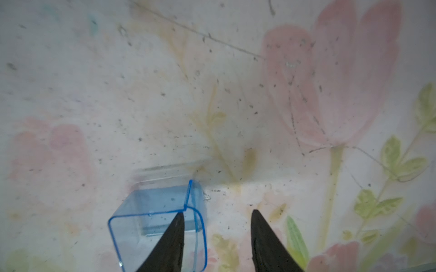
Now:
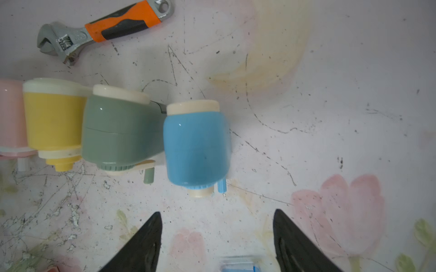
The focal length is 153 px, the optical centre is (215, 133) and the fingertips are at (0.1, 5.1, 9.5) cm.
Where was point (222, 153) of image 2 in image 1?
out of view
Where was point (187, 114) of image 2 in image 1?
out of view
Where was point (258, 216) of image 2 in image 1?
[198, 83]
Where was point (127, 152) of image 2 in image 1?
out of view
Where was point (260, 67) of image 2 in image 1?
out of view
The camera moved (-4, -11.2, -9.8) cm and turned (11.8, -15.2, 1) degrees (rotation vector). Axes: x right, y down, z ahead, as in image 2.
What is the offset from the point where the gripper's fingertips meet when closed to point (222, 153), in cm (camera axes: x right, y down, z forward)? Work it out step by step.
Same point in image 1: out of view, so can't triangulate
Estimated depth ≈ 12.9 cm
Right of the camera = (x - centre x) * depth / focal length = (222 - 215) * 12.9 / 153 = 0.6 cm
Down from the camera = (y - centre y) * depth / focal length = (153 - 133) * 12.9 / 153 = 1.7 cm
From the fingertips = (right, down, depth) - fingertips = (0.6, 1.7, 12.9) - (0.1, 5.1, 9.5) = (0.5, -3.4, 3.4) cm
Is that point where the fingertips would close? no
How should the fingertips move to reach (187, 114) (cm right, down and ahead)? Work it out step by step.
Same point in image 1: out of view, so can't triangulate
Estimated depth ≈ 12.1 cm
Right of the camera = (x - centre x) * depth / focal length = (187 - 215) * 12.1 / 153 = -2.2 cm
Down from the camera = (y - centre y) * depth / focal length = (114 - 133) * 12.1 / 153 = -1.5 cm
From the fingertips = (right, down, depth) - fingertips = (-2.2, -1.5, 12.1) - (0.1, 5.1, 9.5) = (-2.3, -6.6, 2.6) cm
Is that point where the fingertips would close? no
